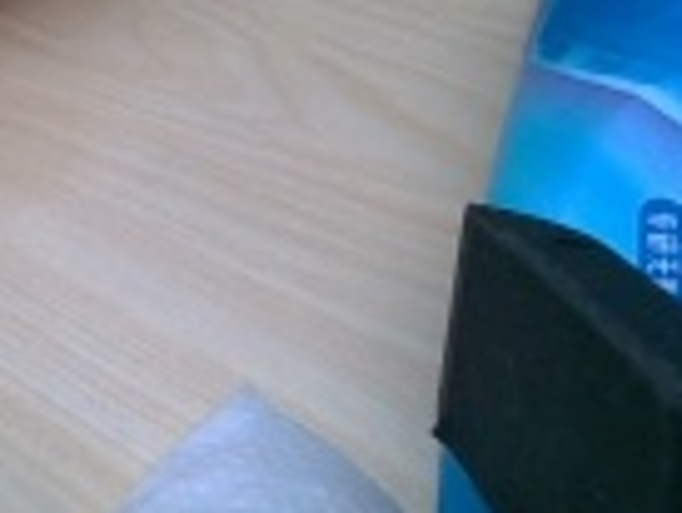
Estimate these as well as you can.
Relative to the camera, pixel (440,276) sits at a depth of 9.1 inches.
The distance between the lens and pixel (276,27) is 11.4 inches.
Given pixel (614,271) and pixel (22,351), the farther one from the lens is pixel (22,351).
